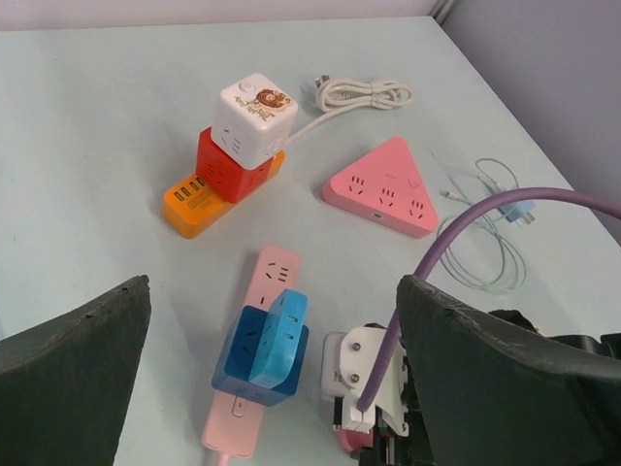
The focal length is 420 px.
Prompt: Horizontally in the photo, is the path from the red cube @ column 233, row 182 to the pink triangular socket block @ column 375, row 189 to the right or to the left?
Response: Right

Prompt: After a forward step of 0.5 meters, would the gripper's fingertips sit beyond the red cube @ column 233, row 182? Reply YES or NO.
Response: YES

